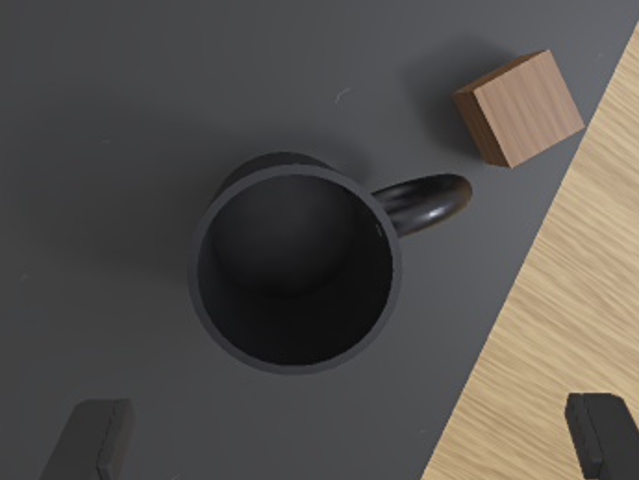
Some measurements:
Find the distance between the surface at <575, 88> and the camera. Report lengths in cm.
33.4 centimetres
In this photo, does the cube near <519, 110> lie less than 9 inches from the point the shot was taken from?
nope
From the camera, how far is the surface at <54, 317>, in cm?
33.1 centimetres
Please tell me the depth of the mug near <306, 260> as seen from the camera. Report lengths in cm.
33.2 centimetres
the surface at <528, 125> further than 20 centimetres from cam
yep
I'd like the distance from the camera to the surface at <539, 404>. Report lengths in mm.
357 millimetres
